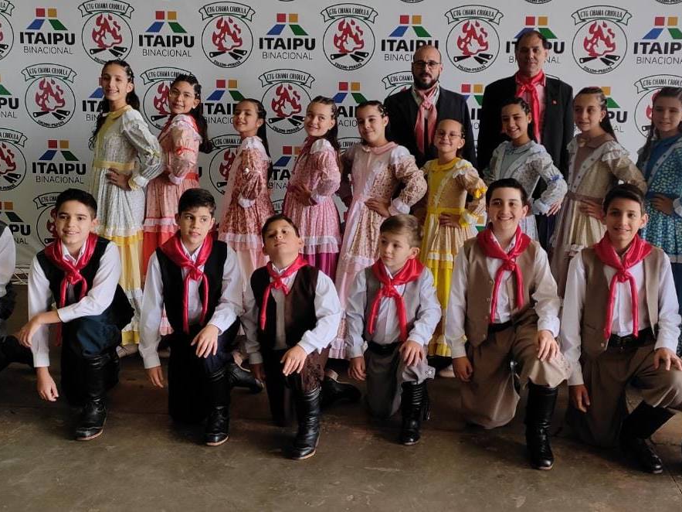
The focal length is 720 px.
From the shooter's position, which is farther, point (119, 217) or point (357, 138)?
point (357, 138)

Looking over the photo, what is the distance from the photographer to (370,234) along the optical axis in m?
3.58

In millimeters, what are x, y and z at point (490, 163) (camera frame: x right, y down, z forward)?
(774, -477, 3682)

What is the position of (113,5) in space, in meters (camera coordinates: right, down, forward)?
(-1.56, -1.72, 5.00)

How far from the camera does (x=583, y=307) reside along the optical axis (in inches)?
111

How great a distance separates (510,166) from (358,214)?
2.58 feet

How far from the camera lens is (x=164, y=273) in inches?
118

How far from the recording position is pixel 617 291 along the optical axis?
2714 mm

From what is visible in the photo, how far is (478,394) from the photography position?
2.93 metres

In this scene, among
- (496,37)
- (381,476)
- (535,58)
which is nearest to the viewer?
(381,476)

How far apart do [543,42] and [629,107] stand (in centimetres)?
129

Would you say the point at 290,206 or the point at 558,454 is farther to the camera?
the point at 290,206

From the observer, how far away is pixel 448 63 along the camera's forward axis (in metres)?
4.77

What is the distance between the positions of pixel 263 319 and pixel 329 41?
2566 millimetres

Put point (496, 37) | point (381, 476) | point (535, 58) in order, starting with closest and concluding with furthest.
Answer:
point (381, 476), point (535, 58), point (496, 37)

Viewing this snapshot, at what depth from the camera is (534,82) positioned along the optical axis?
12.6ft

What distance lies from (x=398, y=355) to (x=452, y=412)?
425 millimetres

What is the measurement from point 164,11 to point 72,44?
701 millimetres

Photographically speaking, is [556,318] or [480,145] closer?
[556,318]

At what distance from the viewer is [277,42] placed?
487 cm

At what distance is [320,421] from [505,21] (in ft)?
10.0

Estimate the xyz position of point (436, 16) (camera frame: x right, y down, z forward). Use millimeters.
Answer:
(630, -1584, 4741)

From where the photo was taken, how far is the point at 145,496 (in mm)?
2430
